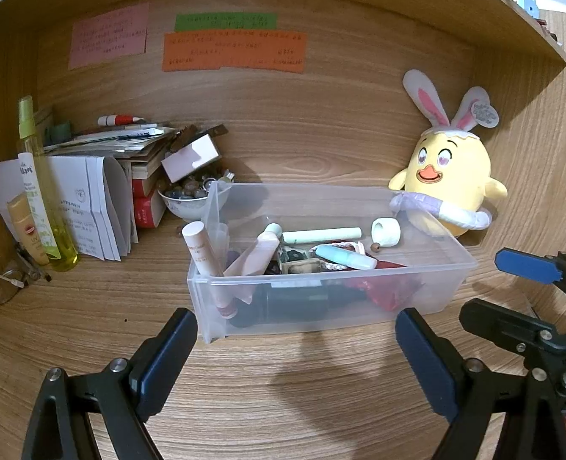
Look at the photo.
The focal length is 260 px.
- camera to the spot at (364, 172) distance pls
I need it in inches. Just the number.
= 17.2
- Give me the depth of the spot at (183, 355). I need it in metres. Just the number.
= 0.091
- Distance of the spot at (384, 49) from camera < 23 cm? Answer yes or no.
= no
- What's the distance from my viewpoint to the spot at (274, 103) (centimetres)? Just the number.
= 35.7
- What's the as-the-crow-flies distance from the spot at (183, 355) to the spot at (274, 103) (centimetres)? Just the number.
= 35.9
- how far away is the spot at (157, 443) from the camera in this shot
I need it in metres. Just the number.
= 0.120
